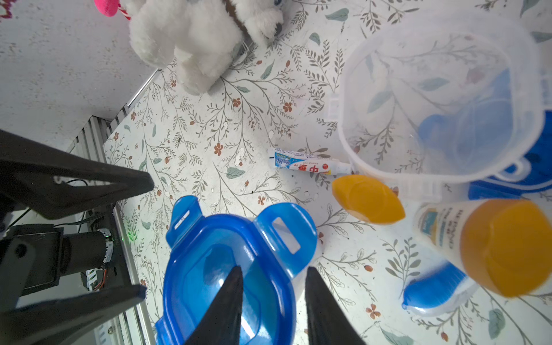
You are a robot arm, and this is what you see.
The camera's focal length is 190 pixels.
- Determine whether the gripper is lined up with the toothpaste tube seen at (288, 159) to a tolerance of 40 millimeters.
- Yes
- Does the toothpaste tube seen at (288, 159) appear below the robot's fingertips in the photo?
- No.
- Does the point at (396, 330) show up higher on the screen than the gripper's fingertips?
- No.
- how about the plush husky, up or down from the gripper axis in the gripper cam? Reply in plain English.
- For the jaws to point directly at the plush husky, the camera frame direction is up.
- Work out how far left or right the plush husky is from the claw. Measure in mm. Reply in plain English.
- To be in line with the plush husky, the fingertips should slide 106 millimeters left.
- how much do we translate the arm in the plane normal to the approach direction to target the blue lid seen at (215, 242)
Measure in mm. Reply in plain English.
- In the wrist camera view, aligning the jaws with the blue lid seen at (215, 242) takes a move of 33 millimeters left and 5 millimeters up.
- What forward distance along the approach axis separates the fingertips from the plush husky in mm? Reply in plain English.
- Only counting the approach direction, the plush husky is forward of the fingertip plane by 242 millimeters.
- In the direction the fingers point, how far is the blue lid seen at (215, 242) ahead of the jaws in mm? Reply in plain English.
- Along the gripper's pointing direction, the blue lid seen at (215, 242) lies ahead of the fingertips by 17 millimeters.
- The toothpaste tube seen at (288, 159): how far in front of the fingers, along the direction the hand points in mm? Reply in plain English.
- Along the tool axis, the toothpaste tube seen at (288, 159) sits beyond the tool tip by 163 millimeters.
